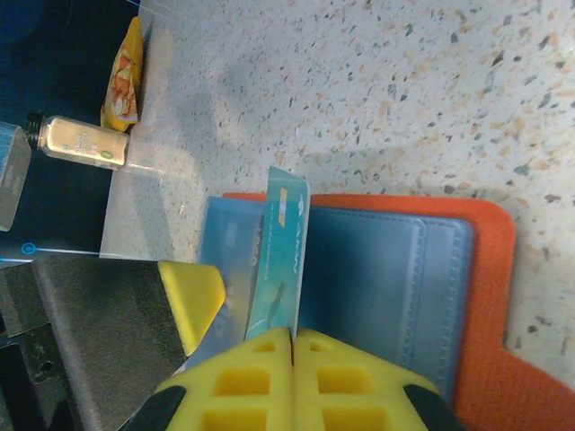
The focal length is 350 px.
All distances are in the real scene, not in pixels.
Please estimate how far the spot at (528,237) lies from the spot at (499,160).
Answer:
Approximately 18 mm.
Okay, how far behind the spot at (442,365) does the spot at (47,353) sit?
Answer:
Approximately 28 mm.
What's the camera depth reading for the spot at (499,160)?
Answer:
Approximately 78 mm.
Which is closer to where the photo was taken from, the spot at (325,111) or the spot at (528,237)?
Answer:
The spot at (528,237).
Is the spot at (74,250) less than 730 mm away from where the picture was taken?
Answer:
Yep.
